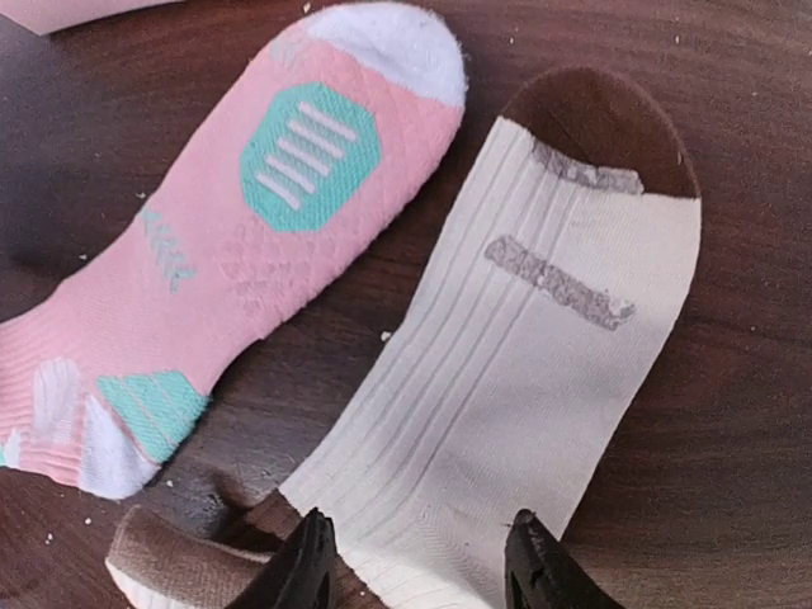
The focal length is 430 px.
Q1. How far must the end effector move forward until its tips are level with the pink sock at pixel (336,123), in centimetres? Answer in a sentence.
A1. Projected onto the approach axis, the distance from the fingertips to the pink sock at pixel (336,123) comes to 7.5 cm.

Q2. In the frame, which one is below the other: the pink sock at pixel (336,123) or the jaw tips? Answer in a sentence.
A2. In the frame, the jaw tips are below the pink sock at pixel (336,123).

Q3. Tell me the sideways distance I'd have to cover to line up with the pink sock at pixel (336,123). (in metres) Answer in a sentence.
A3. Compared with the fingertips, the pink sock at pixel (336,123) sits off to the side by 0.026 m to the left.

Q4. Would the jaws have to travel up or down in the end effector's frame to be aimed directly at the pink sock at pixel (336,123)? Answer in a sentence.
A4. In the end effector's frame, the vertical direction toward the pink sock at pixel (336,123) is up.

